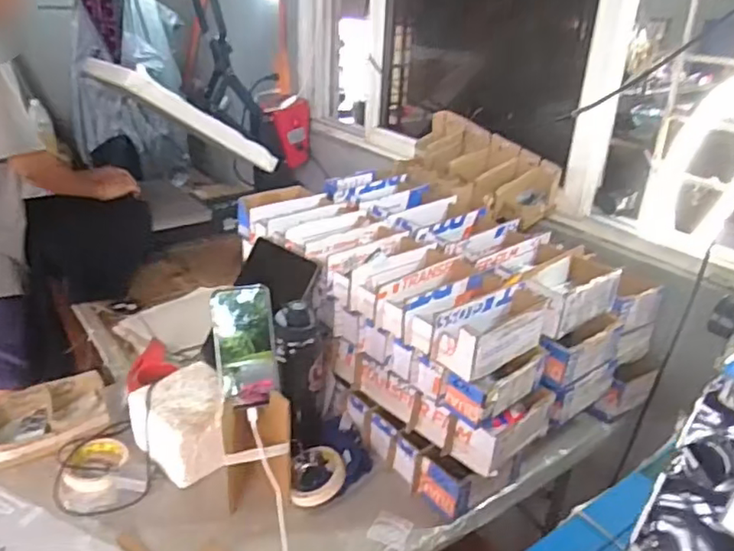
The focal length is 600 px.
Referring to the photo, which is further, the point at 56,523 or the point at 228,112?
the point at 228,112

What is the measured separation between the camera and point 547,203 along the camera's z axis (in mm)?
1350

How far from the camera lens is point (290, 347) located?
0.939 m

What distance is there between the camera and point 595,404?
1.115m

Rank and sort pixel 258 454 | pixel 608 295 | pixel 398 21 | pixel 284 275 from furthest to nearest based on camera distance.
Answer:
pixel 398 21
pixel 284 275
pixel 608 295
pixel 258 454

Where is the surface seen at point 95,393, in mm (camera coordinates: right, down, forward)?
(-501, 219, 1119)

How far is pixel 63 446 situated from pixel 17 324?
76.9 centimetres

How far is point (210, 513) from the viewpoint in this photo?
930 millimetres

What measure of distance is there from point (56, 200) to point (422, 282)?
109.5 centimetres

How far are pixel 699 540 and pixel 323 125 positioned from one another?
1.846 meters

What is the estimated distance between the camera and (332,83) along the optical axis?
85.12 inches

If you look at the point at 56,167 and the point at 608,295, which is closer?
the point at 608,295

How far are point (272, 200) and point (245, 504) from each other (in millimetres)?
605

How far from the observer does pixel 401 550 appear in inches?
34.07

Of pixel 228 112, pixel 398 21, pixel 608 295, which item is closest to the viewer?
pixel 608 295

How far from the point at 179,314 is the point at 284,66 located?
104.6cm

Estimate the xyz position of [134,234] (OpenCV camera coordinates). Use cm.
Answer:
(-63.8, -11.3, 166.4)

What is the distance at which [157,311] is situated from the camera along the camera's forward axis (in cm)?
147.3

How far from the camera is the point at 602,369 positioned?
1034 mm

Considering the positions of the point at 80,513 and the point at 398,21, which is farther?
the point at 398,21

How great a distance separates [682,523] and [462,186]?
101.5 cm

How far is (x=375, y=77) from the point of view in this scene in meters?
1.762

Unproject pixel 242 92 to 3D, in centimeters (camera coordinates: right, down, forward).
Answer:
(-41.2, -60.5, 200.6)
